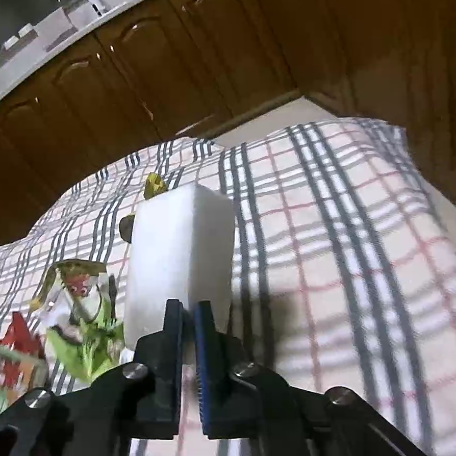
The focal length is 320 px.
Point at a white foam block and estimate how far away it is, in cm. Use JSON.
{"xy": [178, 260], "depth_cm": 13.2}
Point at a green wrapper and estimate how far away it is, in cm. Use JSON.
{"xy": [86, 326], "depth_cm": 20.8}
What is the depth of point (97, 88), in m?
1.265
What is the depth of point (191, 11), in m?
1.102
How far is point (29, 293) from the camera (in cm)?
34.0
